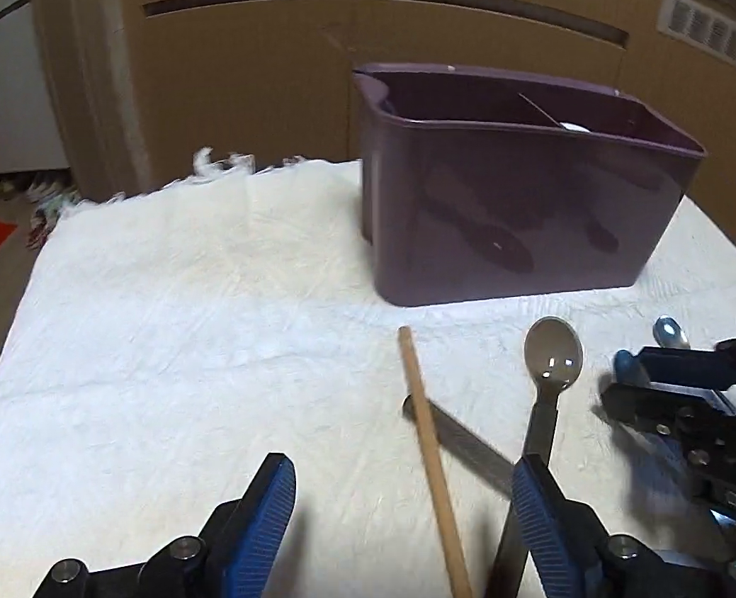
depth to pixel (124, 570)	6.7 cm
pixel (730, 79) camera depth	47.4 cm
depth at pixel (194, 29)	68.7 cm
